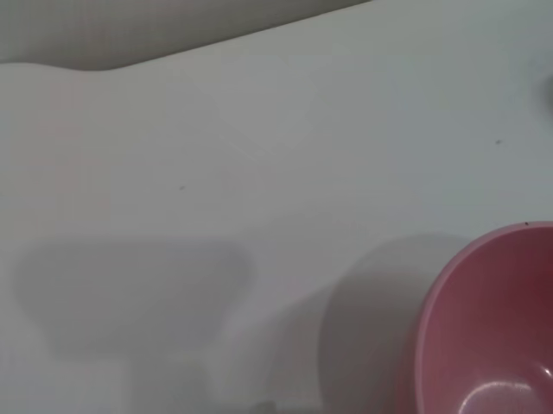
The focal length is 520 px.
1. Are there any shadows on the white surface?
Yes, there are shadows on the white surface.
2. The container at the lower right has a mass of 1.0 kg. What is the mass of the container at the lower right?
Its mass is 1.0 kg.
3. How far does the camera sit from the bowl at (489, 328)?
23.5 cm
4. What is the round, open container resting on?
The pink bowl is resting on a white surface.
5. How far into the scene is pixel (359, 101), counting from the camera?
32.5 cm
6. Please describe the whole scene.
A smooth white surface fills most of the view, with a few small dark specks and soft grey shadows on it. A pink bowl is partly visible at the lower right, and a greyish area lies beyond the surface's edge at the top.
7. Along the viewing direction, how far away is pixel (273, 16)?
36.9 cm
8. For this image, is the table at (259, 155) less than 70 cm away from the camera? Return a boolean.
True
